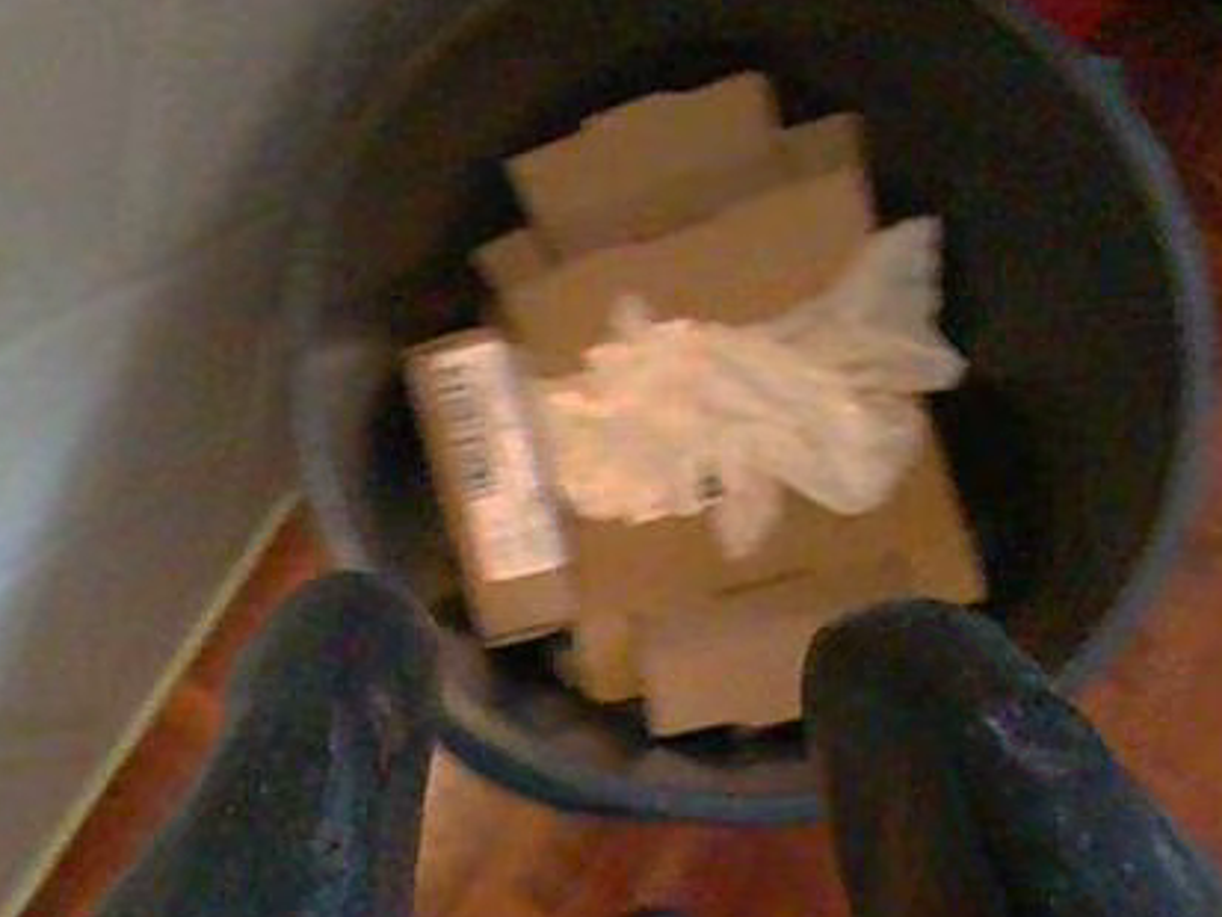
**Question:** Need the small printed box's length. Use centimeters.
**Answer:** 12.4 centimetres

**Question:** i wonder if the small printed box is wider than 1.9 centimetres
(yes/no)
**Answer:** yes

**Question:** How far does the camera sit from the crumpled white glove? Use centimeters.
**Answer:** 47.5 centimetres

